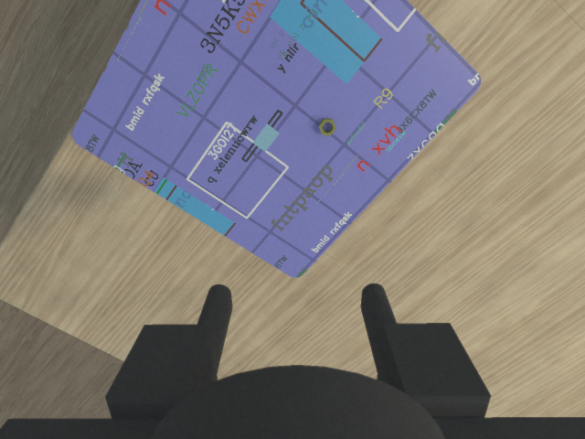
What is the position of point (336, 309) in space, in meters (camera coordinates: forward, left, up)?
(0.415, -0.049, -0.100)

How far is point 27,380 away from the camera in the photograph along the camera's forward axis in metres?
1.54

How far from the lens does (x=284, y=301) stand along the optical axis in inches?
16.04

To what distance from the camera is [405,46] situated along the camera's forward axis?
11.50 inches

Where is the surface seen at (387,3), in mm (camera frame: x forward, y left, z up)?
(278, -71, 161)

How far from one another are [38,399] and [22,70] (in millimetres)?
1361

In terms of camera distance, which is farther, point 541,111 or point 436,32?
point 541,111

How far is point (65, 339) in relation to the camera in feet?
4.76

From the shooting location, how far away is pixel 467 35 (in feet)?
0.96

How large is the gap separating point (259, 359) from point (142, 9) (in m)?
0.37

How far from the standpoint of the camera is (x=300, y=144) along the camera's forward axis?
325 millimetres

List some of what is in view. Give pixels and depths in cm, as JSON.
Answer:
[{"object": "nut", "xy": [326, 121], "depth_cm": 31.0}]

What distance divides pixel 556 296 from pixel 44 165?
1292 mm

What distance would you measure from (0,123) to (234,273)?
1086 millimetres

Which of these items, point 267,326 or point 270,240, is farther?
point 267,326

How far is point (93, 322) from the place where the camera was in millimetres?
412

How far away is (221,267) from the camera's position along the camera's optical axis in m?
0.39

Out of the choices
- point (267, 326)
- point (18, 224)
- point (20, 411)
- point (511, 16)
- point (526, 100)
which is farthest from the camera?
point (20, 411)
